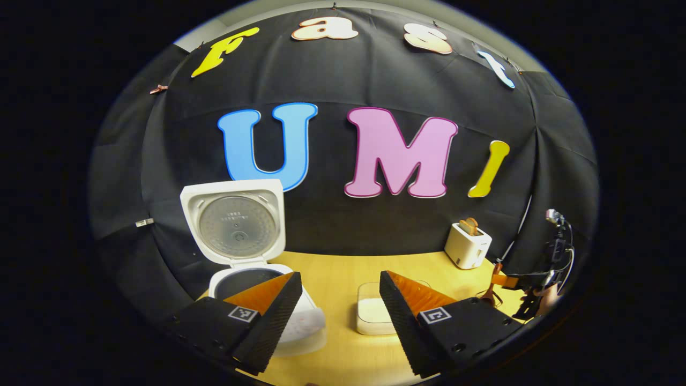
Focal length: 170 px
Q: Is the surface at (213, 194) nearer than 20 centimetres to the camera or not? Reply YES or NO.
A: NO.
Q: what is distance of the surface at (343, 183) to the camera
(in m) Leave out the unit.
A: 0.526
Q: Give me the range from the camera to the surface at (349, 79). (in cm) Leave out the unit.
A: 38.6
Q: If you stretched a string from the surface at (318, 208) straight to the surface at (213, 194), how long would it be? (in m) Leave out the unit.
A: 0.346
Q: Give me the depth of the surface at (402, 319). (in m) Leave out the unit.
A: 0.073
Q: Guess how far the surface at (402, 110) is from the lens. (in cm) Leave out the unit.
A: 42.1
